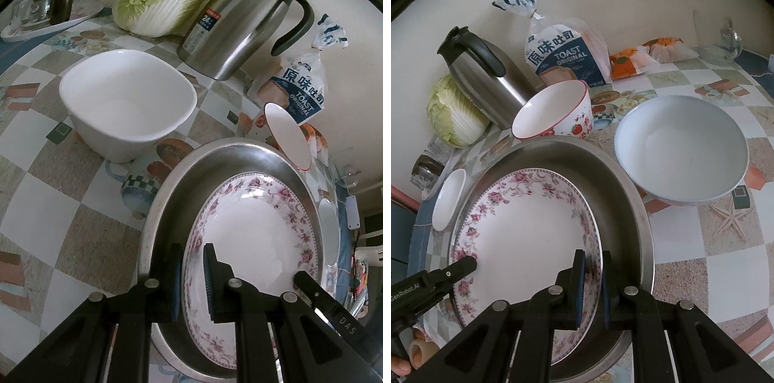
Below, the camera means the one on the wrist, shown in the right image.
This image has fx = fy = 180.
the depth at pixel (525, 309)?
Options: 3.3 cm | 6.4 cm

6.4 cm

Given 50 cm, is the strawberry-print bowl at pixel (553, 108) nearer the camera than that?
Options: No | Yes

Yes

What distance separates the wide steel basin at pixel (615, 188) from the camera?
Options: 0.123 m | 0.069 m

0.123 m

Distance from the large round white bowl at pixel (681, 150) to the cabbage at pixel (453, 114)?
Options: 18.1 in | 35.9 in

18.1 in

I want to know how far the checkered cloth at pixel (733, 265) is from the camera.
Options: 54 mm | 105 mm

105 mm

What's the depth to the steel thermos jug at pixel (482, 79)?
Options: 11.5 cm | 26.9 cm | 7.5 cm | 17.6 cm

26.9 cm

